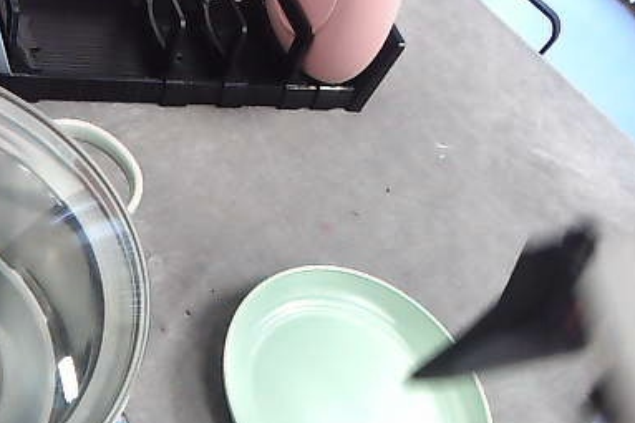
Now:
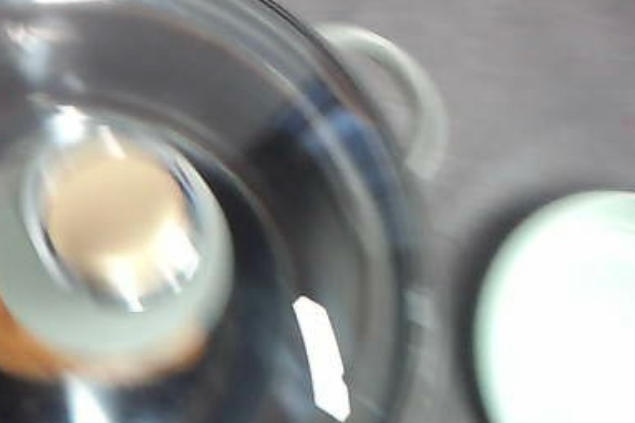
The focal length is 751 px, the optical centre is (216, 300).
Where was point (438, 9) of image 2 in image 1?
[161, 153]
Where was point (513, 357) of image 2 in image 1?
[257, 399]
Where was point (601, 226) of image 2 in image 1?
[309, 296]
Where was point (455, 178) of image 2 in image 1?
[190, 268]
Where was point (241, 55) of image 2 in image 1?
out of view
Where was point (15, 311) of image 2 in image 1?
out of view
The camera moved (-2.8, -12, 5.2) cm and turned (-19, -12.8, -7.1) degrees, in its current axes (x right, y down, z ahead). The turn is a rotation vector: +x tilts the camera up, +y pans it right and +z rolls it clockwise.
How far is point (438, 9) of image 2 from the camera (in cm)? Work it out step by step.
In image 1: (161, 153)
Lens distortion: small
Without the rotation = (161, 153) rotated by (19, 12.8, 7.1) degrees = (374, -135)
Parallax in y = -135 - 9 = -144 px
Pixels from centre = -135 - 300 = -435 px
Depth = (focal length · move down - pixels from centre · move ahead) / parallax = (751 · (-12) - (-435) · 5.2) / (-144) = (-9012 - (-2262)) / (-144) = -6750 / (-144) = 46.9 cm
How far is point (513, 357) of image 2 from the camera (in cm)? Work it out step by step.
In image 1: (257, 399)
Lens distortion: small
Without the rotation = (257, 399) rotated by (19, 12.8, 7.1) degrees = (435, 161)
Parallax in y = 161 - 357 = -196 px
Pixels from centre = 161 - 300 = -139 px
Depth = (focal length · move down - pixels from centre · move ahead) / parallax = (751 · (-12) - (-139) · 5.2) / (-196) = (-9012 - (-722.8)) / (-196) = -8289.2 / (-196) = 42.3 cm
